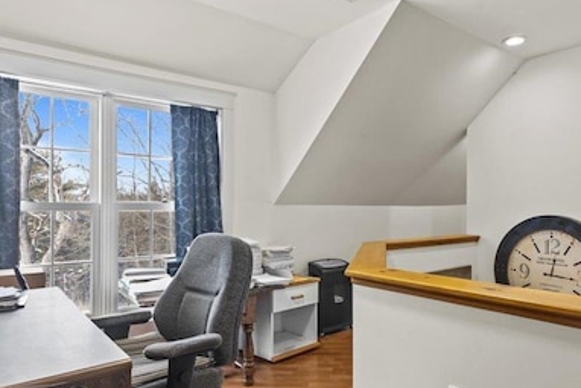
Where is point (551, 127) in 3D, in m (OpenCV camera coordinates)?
(1.90, -0.49, 2.92)

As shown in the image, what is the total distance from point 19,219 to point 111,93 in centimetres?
98

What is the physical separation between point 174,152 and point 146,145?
194 mm

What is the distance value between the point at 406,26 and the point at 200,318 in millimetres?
1994

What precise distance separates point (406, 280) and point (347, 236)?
2.69 meters

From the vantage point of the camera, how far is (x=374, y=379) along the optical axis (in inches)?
72.0

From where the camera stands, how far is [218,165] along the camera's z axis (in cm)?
354

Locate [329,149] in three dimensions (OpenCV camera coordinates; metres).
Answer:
(0.32, -0.34, 3.36)

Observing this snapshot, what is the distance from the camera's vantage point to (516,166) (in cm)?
312

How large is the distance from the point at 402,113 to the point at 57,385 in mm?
2716

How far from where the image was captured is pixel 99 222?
320 cm

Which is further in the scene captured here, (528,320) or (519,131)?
(519,131)

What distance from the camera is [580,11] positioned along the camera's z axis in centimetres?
233

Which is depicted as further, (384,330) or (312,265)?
(312,265)

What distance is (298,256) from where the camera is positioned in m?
3.98

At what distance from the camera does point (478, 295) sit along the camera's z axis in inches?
53.9

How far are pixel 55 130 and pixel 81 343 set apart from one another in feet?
6.71

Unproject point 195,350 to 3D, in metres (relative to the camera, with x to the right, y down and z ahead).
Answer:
(-0.33, 0.57, 1.62)

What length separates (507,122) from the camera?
10.6 feet

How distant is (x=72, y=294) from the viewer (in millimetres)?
3108

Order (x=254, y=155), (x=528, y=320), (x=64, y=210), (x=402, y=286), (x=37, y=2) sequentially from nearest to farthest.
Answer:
(x=528, y=320)
(x=402, y=286)
(x=37, y=2)
(x=64, y=210)
(x=254, y=155)

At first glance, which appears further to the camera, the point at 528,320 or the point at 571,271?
the point at 571,271

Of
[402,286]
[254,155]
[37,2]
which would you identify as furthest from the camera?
[254,155]
